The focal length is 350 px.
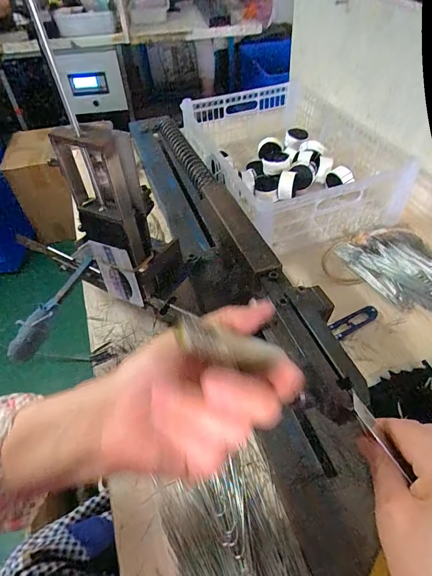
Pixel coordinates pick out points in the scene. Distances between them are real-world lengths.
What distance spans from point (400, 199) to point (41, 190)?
5.392 feet

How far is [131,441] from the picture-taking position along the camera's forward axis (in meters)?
0.20

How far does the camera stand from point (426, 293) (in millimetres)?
483

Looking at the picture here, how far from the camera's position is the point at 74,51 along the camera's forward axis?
146.3 cm

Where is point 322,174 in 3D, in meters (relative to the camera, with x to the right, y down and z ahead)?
(0.197, -0.209, 0.643)

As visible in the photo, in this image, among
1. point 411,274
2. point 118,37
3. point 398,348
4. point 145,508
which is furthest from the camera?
point 118,37

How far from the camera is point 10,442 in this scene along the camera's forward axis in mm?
238

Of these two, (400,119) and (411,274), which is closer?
(411,274)

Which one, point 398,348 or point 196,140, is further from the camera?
point 196,140

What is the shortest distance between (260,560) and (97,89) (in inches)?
72.98

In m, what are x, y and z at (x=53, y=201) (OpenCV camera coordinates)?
(-0.819, -0.438, 1.760)

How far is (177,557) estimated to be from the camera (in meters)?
0.32

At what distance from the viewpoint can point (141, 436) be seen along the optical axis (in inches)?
7.72

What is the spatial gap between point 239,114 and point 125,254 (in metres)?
0.52

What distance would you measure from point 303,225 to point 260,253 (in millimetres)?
226

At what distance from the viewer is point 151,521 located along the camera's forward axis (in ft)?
1.11

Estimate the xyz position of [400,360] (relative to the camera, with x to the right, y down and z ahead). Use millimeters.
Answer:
(227, 90, 430)

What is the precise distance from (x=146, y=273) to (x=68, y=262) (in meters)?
0.16

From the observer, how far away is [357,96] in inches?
26.35

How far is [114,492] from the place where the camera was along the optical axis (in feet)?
1.17

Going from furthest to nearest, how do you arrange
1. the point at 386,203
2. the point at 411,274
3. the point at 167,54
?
1. the point at 167,54
2. the point at 386,203
3. the point at 411,274

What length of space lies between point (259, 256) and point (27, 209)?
181.2cm
